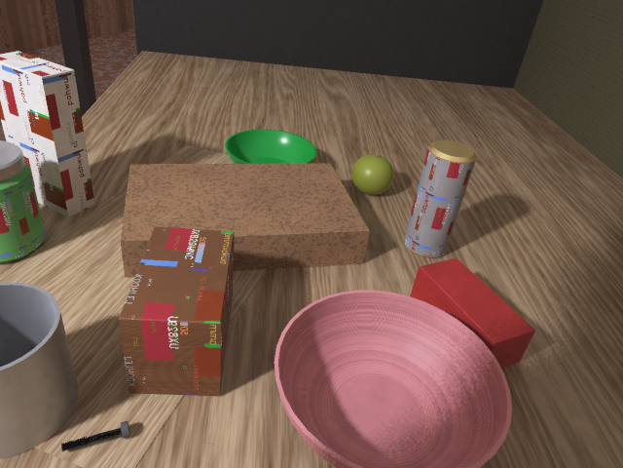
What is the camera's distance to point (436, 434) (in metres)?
0.39

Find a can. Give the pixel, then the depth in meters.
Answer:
[439, 197], 0.545 meters

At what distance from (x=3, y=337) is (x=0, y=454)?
0.293 feet

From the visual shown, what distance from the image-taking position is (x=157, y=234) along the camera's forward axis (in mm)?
431

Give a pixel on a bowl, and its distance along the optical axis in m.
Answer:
(269, 147), 0.767 m

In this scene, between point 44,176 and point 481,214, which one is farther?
point 481,214

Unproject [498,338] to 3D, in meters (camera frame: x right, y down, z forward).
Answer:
(0.164, 0.092, 0.429)

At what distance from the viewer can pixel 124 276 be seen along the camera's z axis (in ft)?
1.65

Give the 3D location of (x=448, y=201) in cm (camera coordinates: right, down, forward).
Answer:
(15.2, -3.6, 54.6)

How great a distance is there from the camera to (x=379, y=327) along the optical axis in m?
0.45

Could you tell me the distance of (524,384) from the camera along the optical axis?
446 mm

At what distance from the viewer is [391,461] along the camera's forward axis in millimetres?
363

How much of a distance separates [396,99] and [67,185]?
74.2 centimetres

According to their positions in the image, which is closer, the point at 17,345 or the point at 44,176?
the point at 17,345

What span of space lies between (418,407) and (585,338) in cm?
22.1

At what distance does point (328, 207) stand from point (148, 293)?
26.2 centimetres

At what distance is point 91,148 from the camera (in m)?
0.73

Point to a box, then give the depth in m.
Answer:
(250, 207), 0.554 m

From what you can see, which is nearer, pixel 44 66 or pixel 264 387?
pixel 264 387

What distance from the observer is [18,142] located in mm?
559
